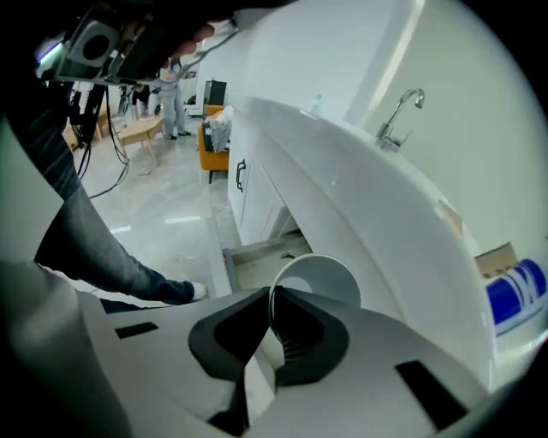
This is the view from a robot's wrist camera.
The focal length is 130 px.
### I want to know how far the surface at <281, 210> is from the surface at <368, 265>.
Approximately 17.9 cm.

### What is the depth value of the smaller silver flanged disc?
I can't see the smaller silver flanged disc here.

